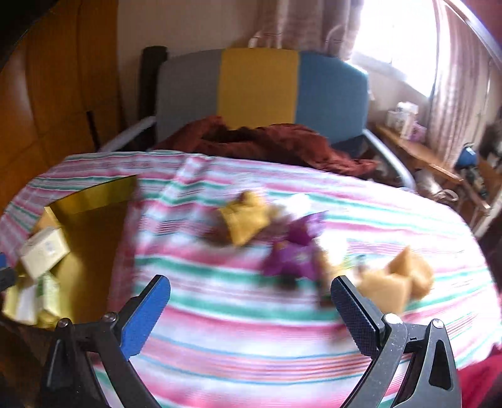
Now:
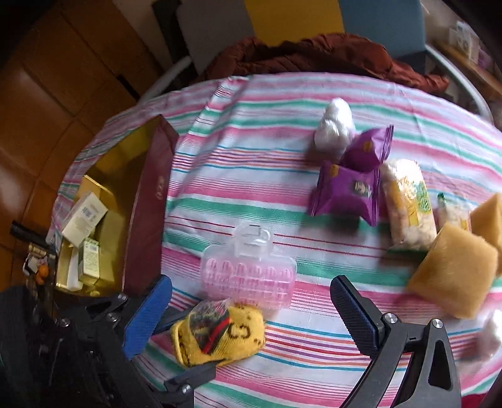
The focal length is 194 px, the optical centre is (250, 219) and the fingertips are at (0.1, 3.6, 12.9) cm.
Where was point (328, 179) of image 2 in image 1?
[278, 250]
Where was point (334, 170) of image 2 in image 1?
[282, 244]
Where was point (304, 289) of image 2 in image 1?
[263, 328]
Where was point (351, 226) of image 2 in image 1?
[293, 284]
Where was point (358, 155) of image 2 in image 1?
[298, 234]
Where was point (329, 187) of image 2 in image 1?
[279, 256]
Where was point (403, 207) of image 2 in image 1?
[330, 268]
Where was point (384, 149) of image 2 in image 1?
[317, 229]
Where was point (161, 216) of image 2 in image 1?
[130, 270]
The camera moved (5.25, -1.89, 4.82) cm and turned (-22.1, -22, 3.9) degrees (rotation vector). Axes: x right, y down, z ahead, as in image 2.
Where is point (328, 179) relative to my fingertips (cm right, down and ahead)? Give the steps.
Match in image 1: (278, 250)
Lens distortion: too large to triangulate
Depth by eye ≈ 16.1 cm
Right of the camera ≈ 7.0 cm
Down from the camera ≈ -3.6 cm
From the fingertips = (right, down, depth) - fingertips = (7.0, -3.6, 16.1) - (0.1, 3.6, 12.9) = (6.9, -7.2, 3.2) cm
Between the fingers? no
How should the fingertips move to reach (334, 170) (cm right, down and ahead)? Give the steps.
Match in image 1: (282, 244)
Lens distortion: too large to triangulate
Depth by eye ≈ 15.7 cm
Right of the camera ≈ 7.5 cm
Down from the camera ≈ -4.4 cm
From the fingertips = (right, down, depth) - fingertips = (7.5, -4.4, 15.7) - (0.1, 3.6, 12.9) = (7.4, -8.0, 2.8) cm
Between the fingers? no
